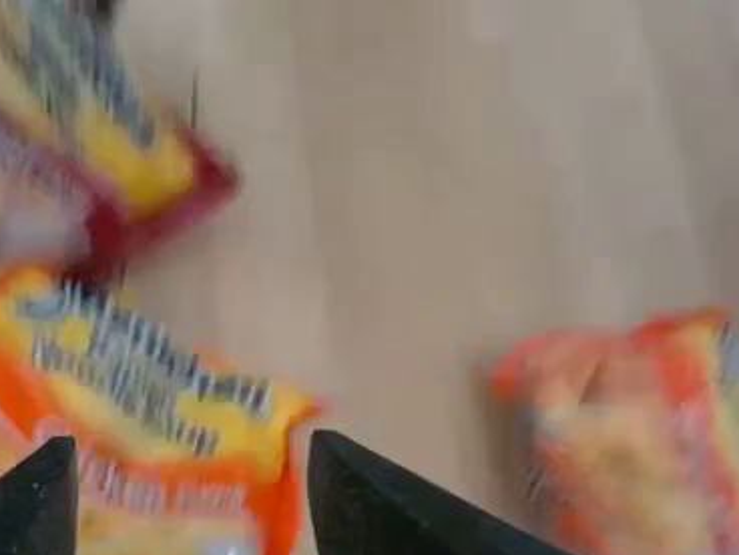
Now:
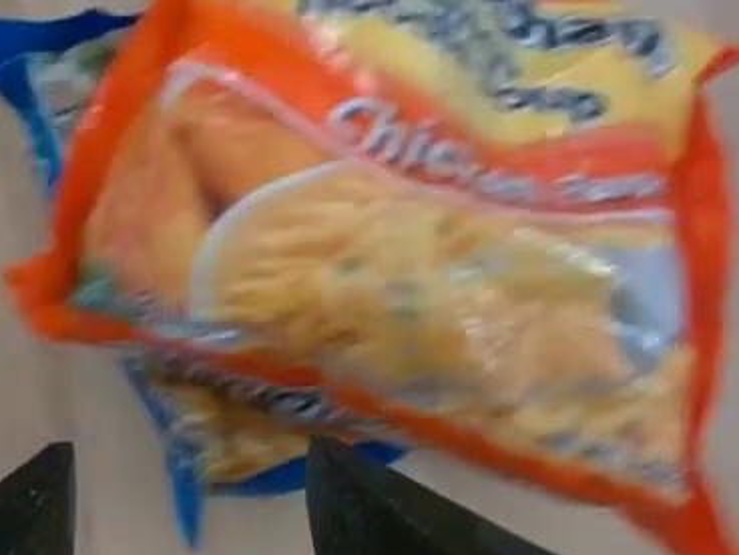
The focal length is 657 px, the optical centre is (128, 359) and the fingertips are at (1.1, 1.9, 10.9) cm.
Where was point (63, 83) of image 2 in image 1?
out of view
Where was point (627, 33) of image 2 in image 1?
[243, 389]
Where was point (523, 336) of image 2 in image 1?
out of view
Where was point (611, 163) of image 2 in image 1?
[218, 482]
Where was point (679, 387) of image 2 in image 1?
out of view
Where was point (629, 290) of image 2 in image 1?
out of view
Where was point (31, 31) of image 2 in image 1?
out of view
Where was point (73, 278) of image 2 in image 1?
out of view
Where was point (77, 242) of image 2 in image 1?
out of view
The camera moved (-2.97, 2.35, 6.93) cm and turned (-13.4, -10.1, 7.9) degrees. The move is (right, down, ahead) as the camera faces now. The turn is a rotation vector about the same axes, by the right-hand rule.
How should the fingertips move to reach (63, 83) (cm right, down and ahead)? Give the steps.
Match in image 1: out of view, so can't triangulate
Estimated depth: about 15.4 cm
Right of the camera = (x - centre x) * depth / focal length = (63 - 128) * 15.4 / 657 = -1.5 cm
Down from the camera = (y - centre y) * depth / focal length = (83 - 359) * 15.4 / 657 = -6.5 cm
Offset = (right, down, depth) - fingertips = (-1.5, -6.5, 15.4) - (1.1, 1.9, 10.9) = (-2.6, -8.4, 4.5) cm
Between the fingers? no
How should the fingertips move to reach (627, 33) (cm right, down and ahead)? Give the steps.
Match in image 1: (243, 389)
Lens distortion: small
Corrected for the turn = (243, 389) rotated by (13.4, 10.1, -7.9) degrees = (364, 206)
Disparity in x = 364 - 627 = -263 px
Pixels from centre = 364 - 128 = 236 px
Depth = (focal length * move right - pixels from centre * move ahead) / disparity = (657 * (-2.97) - 236 * 6.93) / (-263) = (-1951.29 - 1635.48) / (-263) = -3586.77 / (-263) = 13.6 cm
Right of the camera: about 10.5 cm
Down from the camera: about -6.8 cm
Offset = (right, down, depth) - fingertips = (10.5, -6.8, 13.6) - (1.1, 1.9, 10.9) = (9.4, -8.7, 2.7) cm
Between the fingers? no
